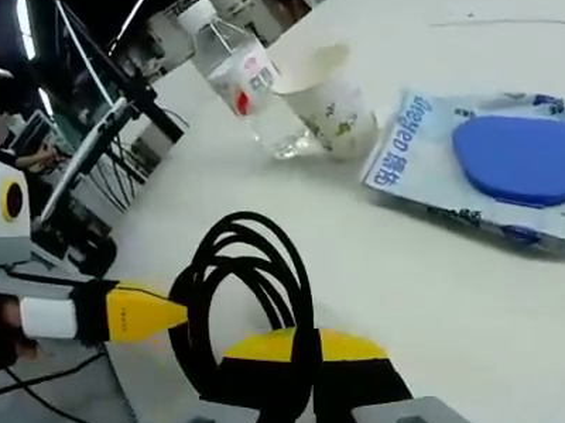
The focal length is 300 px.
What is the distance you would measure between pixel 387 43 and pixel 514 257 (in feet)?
1.142

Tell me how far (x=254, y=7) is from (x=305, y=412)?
454.7 centimetres

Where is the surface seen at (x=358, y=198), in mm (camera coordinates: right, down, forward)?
(57, -10, 218)

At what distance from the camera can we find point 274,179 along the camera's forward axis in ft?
0.969

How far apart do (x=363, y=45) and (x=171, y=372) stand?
0.473m

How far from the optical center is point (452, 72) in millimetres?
239

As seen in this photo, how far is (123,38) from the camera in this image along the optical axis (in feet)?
14.075

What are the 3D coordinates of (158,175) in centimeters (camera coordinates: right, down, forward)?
(-23.5, -6.6, 52.8)

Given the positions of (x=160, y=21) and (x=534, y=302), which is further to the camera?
(x=160, y=21)

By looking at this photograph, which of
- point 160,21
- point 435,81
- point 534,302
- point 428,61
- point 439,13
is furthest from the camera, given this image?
point 160,21

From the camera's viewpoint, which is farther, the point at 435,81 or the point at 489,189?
the point at 435,81

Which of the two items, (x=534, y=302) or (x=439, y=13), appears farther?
(x=439, y=13)

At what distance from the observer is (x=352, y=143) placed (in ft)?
0.756

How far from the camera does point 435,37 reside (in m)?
0.296

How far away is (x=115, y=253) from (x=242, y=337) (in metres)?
0.338

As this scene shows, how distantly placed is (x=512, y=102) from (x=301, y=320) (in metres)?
0.219

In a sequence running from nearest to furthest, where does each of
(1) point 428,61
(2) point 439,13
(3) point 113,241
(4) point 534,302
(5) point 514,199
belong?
(4) point 534,302 → (5) point 514,199 → (1) point 428,61 → (2) point 439,13 → (3) point 113,241

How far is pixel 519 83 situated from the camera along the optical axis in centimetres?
18.1

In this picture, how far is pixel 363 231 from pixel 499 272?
95mm

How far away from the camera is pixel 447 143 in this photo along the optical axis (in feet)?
0.612

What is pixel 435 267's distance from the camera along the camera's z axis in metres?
0.152

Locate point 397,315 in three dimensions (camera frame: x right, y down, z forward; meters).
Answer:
(0.063, 0.058, 0.150)

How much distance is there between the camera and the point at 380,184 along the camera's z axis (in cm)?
19.4
